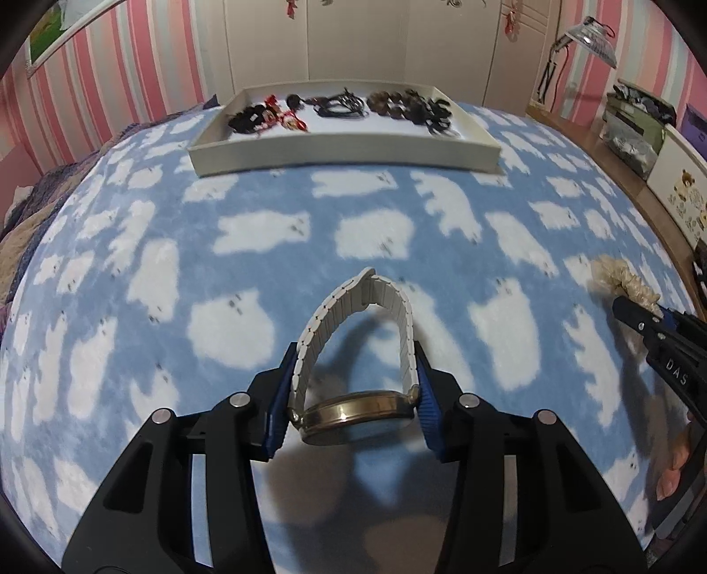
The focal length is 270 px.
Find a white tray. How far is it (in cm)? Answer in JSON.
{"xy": [344, 152], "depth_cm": 23.9}
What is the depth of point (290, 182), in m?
0.231
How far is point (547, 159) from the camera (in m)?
0.310
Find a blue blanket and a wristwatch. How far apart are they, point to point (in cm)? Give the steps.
Blue blanket: pixel (265, 229), depth ~ 19.5 cm
Wristwatch: pixel (353, 414), depth ~ 7.9 cm
Offset in the image plane ~ 10.4 cm
Depth offset = 19.5 - 7.9 = 11.6 cm
Distance = sqrt(offset in the image plane**2 + depth offset**2) = sqrt(10.4**2 + 11.6**2) = 15.6 cm
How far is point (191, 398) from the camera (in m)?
0.121
